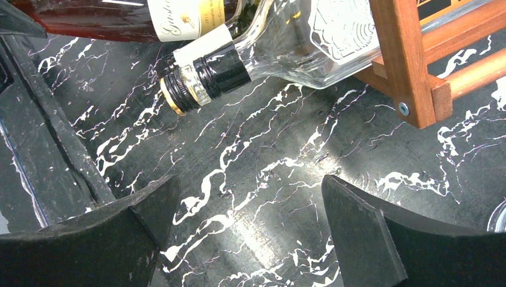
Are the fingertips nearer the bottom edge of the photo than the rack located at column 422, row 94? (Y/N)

Y

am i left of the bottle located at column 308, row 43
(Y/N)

Y

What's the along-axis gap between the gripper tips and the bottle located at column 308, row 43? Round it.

6 centimeters

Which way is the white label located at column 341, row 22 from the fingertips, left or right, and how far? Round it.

5 centimeters right

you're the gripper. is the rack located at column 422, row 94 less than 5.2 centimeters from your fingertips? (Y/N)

N

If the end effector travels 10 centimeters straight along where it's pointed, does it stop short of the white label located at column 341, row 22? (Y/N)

N

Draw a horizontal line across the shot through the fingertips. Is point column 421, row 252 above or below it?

below

